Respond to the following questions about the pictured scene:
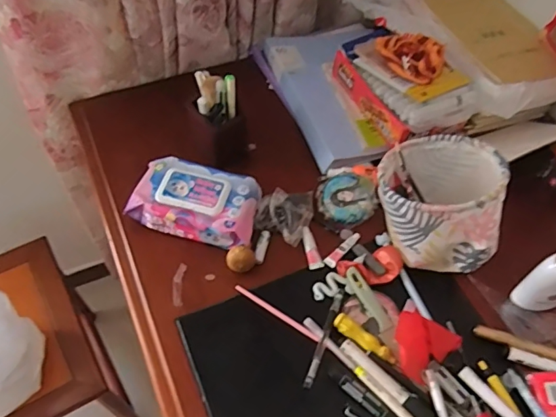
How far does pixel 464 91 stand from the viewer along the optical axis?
2.445ft

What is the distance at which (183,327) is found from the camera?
636 mm

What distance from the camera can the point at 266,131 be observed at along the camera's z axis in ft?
2.90

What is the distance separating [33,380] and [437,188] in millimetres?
765

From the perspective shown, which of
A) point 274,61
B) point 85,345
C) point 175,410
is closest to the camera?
point 175,410

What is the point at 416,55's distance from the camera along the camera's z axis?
2.445 feet

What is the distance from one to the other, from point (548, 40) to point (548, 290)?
441mm

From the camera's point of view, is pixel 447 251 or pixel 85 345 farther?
pixel 85 345

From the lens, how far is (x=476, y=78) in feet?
2.49

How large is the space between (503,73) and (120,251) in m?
0.65

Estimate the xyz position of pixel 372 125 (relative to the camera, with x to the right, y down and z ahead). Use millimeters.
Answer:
(154, -134, 791)

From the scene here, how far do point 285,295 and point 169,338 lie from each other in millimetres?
158

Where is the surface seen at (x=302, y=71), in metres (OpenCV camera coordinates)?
(0.044, -0.240, 0.861)

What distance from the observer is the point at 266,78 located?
0.90 meters

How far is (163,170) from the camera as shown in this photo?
0.71 m

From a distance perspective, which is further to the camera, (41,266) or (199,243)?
(41,266)

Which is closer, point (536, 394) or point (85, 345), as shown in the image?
point (536, 394)

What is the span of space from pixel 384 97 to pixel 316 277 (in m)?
0.30

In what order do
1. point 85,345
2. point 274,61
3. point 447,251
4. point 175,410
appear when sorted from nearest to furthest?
1. point 175,410
2. point 447,251
3. point 274,61
4. point 85,345

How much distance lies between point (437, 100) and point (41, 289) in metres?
0.85

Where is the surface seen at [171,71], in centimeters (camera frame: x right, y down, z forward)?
(-18.9, -24.5, 88.7)

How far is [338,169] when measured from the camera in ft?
2.52

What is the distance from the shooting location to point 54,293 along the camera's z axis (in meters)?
1.04
